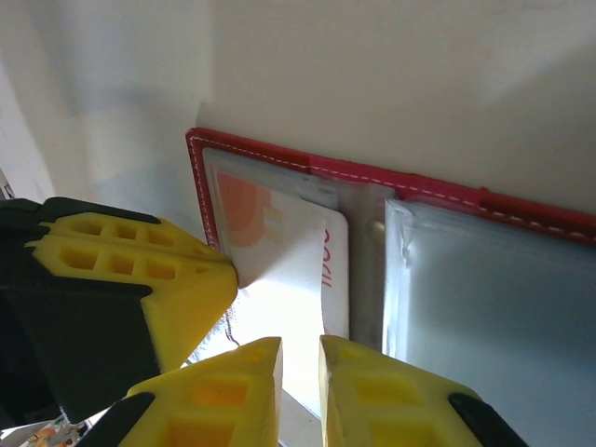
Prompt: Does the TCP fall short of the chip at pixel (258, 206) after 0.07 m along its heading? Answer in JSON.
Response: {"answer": false}

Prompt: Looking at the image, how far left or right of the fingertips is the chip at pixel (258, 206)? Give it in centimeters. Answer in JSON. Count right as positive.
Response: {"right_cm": -1.3}

